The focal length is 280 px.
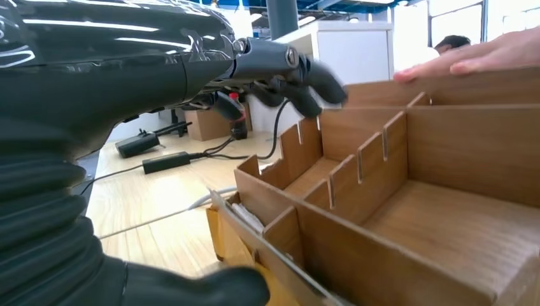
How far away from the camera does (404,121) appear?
0.174m

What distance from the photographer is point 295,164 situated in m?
0.250

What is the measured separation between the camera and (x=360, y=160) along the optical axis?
157 millimetres

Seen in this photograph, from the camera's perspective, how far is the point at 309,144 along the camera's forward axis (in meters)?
0.255

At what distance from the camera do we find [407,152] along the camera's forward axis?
0.594 feet

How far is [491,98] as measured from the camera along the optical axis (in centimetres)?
15.4

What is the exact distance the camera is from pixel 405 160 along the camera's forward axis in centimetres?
18.1
